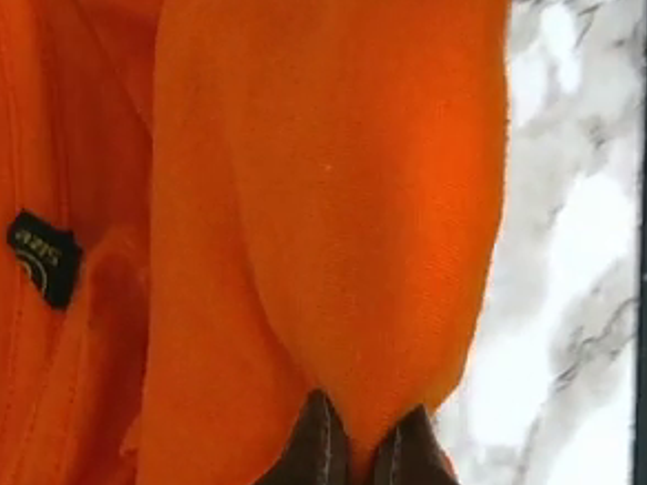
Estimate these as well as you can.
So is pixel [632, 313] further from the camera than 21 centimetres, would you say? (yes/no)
yes
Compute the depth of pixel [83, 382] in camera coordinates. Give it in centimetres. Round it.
In this image, the depth of pixel [83, 382] is roughly 19 centimetres.
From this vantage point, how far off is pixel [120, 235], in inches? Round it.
The camera sees pixel [120, 235] at a depth of 8 inches.
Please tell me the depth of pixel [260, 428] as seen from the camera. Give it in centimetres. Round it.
The camera is separated from pixel [260, 428] by 14 centimetres.
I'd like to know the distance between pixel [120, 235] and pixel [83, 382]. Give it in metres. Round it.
The straight-line distance between pixel [120, 235] and pixel [83, 382] is 0.03 metres.
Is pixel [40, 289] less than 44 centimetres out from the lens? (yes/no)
yes
